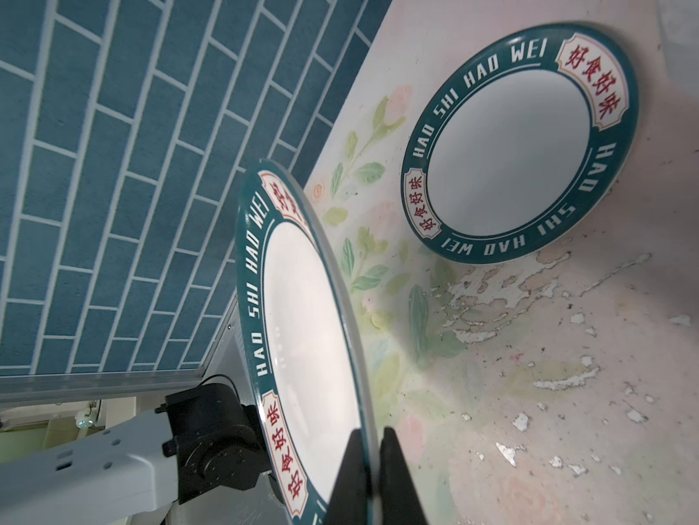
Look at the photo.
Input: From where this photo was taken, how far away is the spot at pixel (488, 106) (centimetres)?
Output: ~25.8 centimetres
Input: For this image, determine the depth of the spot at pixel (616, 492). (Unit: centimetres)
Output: ~15.5 centimetres
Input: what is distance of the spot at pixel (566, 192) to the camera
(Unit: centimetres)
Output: ~19.8 centimetres
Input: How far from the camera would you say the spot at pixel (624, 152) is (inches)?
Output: ~6.6 inches
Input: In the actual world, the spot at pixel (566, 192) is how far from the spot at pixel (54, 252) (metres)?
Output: ~0.589 metres
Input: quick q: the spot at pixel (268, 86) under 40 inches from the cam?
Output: yep
